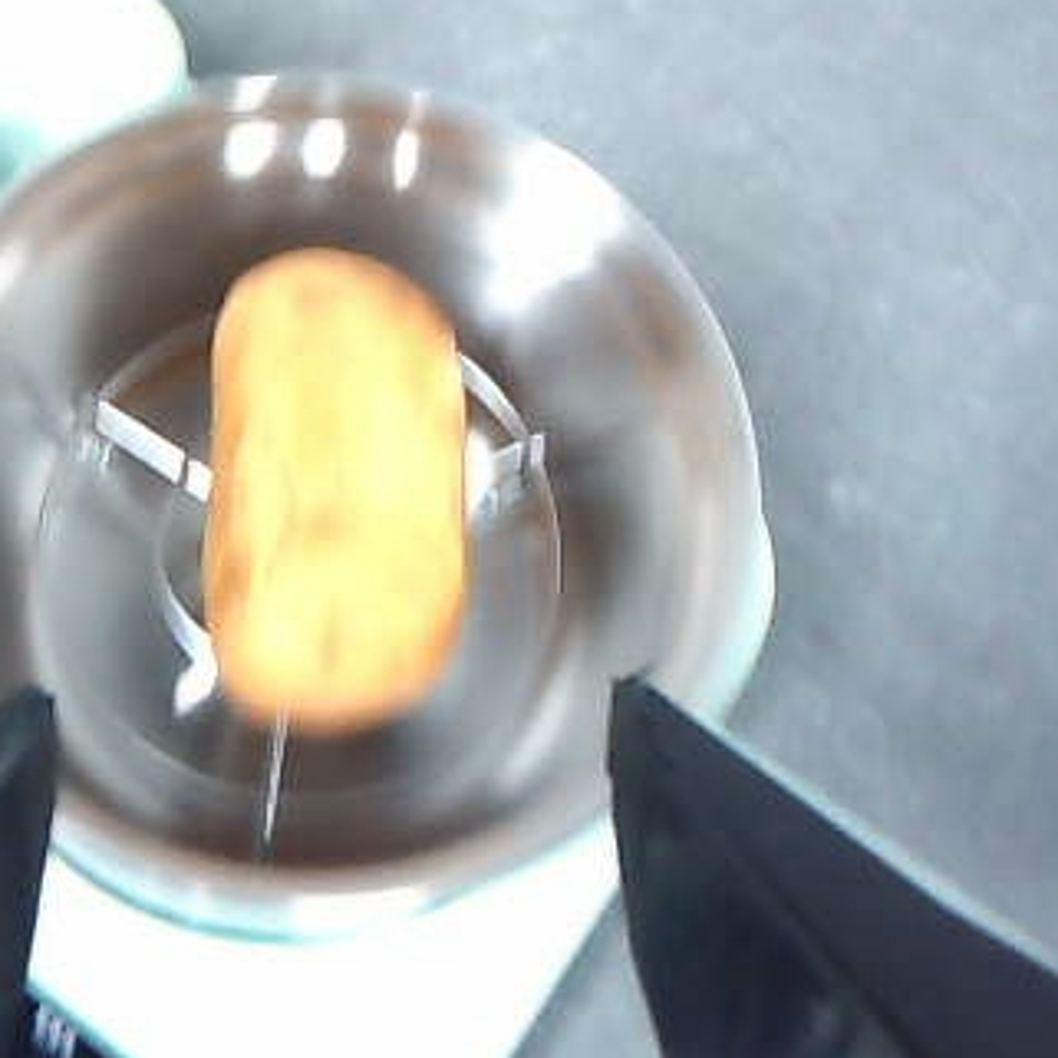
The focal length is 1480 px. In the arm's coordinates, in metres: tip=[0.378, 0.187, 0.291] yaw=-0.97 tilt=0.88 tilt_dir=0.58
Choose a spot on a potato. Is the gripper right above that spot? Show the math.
Potato: at (334, 486)
Where the gripper would land: (305, 953)
Offset right in the picture ≈ 0.004 m
Offset up in the picture ≈ 0.075 m
Picture right, in the arm's axes = (cos(yaw), sin(yaw)) = (cos(-0.97), sin(-0.97)) = (0.565, -0.825)
Picture up, in the arm's axes = (-sin(yaw), cos(yaw)) = (0.825, 0.565)
Move = offset right × picture right + offset up × picture up = 0.004 × (0.565, -0.825) + 0.075 × (0.825, 0.565) = (0.064, 0.039) m
Goal = tip + move = (0.378, 0.187) + (0.064, 0.039) = (0.442, 0.226) m
Distance to move = √(0.064² + 0.039²) = 0.075 m
Lined up (within 0.02 m)? 0.075 ≥ 0.02, so no
